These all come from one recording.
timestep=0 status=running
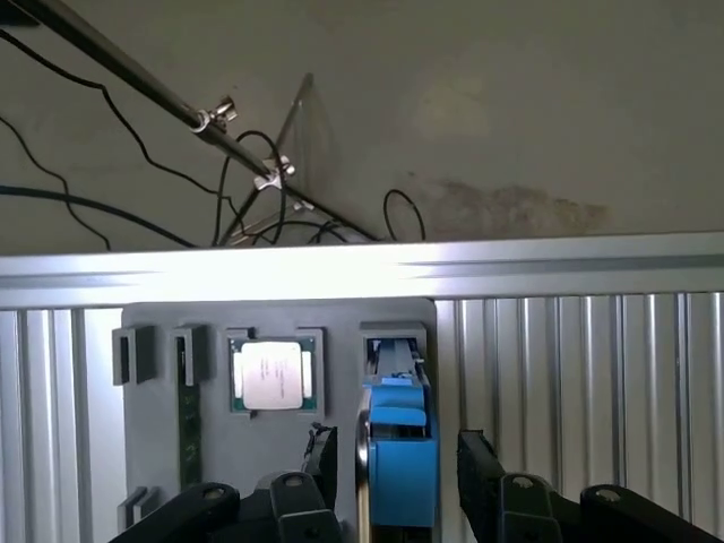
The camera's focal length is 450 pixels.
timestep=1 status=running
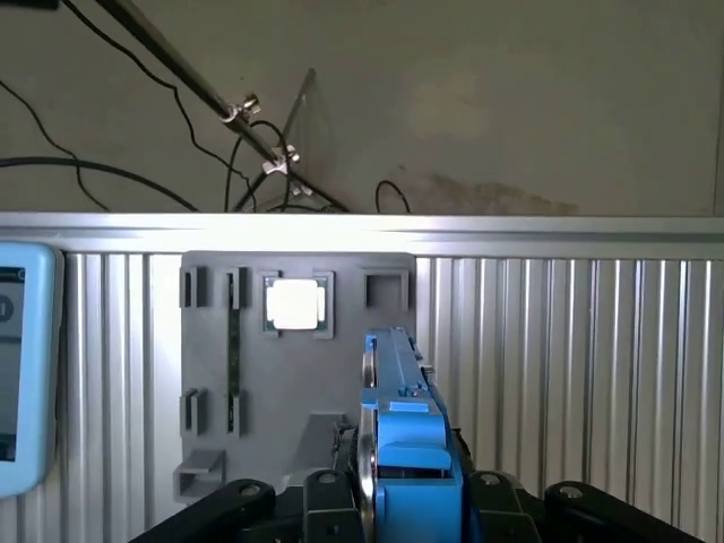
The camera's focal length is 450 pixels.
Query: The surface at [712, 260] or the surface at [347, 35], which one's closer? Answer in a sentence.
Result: The surface at [347, 35] and the surface at [712, 260] differ in depth, and the closer of them is the surface at [712, 260].
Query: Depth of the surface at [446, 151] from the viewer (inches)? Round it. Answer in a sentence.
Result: Seen from the camera, the surface at [446, 151] lies at a depth of 48 in.
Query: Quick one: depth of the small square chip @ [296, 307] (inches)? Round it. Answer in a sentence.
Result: The distance from the camera to the small square chip @ [296, 307] is 15 in.
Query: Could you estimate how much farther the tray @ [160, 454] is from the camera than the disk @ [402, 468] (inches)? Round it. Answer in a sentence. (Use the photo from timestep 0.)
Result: With the disk @ [402, 468] set to zero depth, the tray @ [160, 454] sits at 6 in.
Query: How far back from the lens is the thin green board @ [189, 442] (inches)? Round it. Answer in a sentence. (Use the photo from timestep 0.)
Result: In camera coordinates, the thin green board @ [189, 442] has a depth of 11 in.
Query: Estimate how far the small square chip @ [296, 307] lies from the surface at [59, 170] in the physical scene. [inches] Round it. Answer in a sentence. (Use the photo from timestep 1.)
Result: A string stretched from the surface at [59, 170] to the small square chip @ [296, 307] would measure 50 in.
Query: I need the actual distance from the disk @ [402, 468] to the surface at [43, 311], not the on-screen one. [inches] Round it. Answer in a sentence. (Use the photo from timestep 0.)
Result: The Euclidean distance from the disk @ [402, 468] to the surface at [43, 311] measures 11 in.
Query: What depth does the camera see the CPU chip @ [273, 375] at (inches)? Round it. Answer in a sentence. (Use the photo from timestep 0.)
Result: The camera is separated from the CPU chip @ [273, 375] by 11 in.
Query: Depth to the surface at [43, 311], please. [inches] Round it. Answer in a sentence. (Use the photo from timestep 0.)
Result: Measured from the camera, the surface at [43, 311] is 12 in away.
